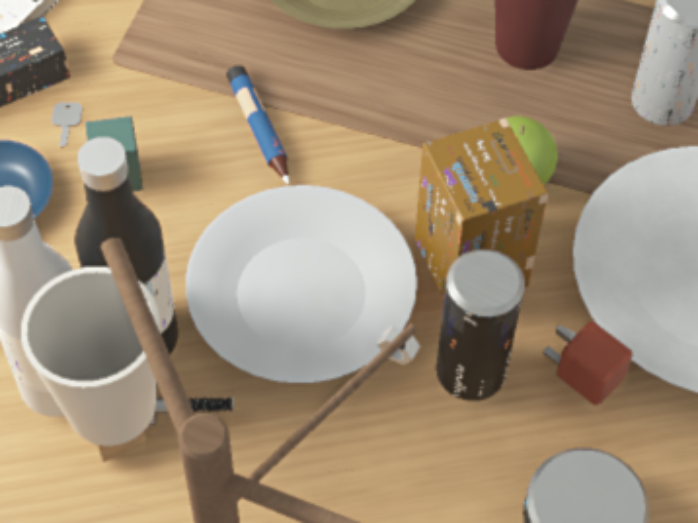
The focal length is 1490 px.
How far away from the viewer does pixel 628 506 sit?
1.035m

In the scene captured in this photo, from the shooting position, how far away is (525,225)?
1086 mm

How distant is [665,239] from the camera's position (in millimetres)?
1188

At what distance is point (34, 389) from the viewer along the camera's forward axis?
107.0 centimetres

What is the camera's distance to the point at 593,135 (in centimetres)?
124.7

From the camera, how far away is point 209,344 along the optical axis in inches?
43.80

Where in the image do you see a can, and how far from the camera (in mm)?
(677, 49), 1167 mm
